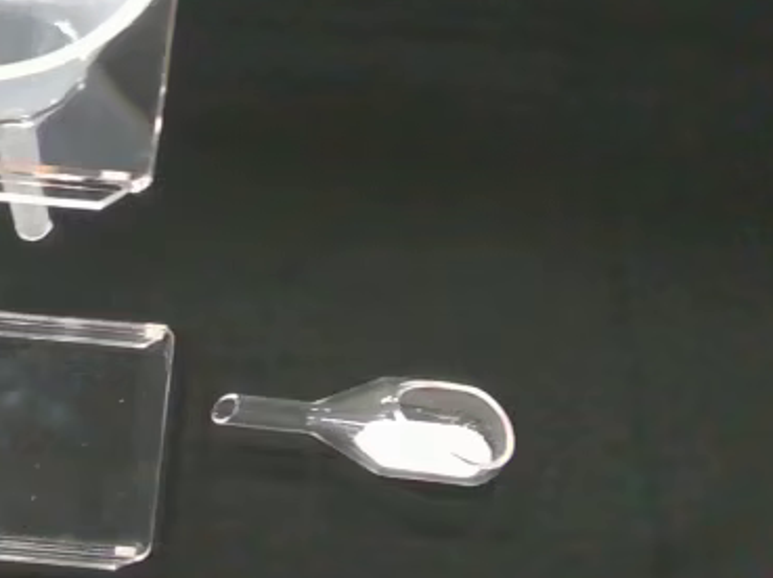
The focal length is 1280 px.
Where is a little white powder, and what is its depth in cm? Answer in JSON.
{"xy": [399, 432], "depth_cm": 45.8}
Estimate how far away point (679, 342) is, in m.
0.498
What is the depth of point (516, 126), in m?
0.567
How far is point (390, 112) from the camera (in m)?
0.570
